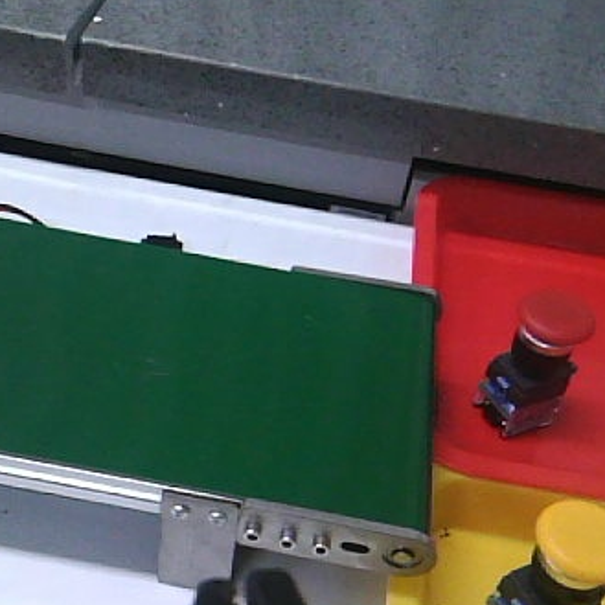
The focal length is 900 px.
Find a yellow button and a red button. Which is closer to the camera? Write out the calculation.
Yellow button: pixel (583, 541), depth ≈ 35.5 cm
Red button: pixel (556, 319), depth ≈ 44.5 cm
Compare the depths: 35.5 < 44.5
Answer: yellow button
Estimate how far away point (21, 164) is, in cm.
62.6
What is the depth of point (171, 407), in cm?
39.8
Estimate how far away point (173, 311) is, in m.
0.440
